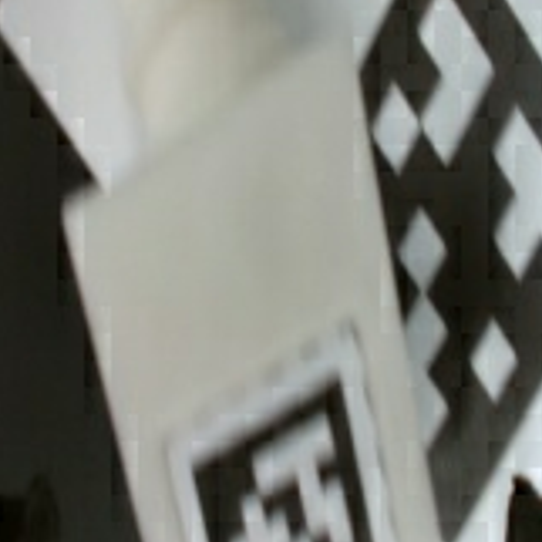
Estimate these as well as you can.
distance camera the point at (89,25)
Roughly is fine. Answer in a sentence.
The camera is 9 cm from the point at (89,25).
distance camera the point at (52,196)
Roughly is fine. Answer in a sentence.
The camera is 10 cm from the point at (52,196).
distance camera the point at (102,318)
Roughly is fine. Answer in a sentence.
The camera is 6 cm from the point at (102,318).
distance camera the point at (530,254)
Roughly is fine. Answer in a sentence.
The camera is 10 cm from the point at (530,254).
